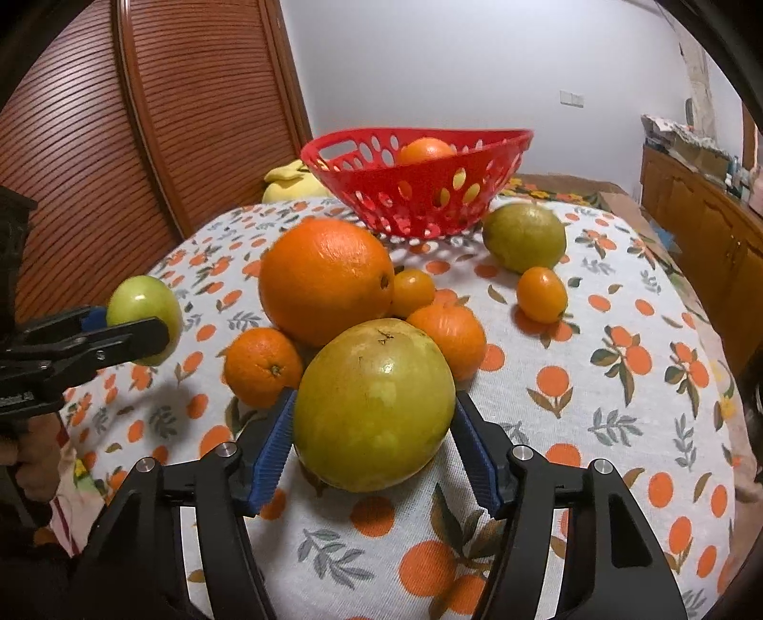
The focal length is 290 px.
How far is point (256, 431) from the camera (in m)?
0.086
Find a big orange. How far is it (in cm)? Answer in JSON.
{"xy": [327, 276], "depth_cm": 14.4}
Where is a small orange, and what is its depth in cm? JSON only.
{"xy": [541, 294], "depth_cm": 16.4}
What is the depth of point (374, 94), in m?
1.674
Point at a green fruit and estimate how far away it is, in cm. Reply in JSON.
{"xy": [375, 403], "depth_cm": 8.9}
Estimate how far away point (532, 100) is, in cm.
134.0
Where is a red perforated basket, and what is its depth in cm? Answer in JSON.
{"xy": [427, 199], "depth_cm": 21.7}
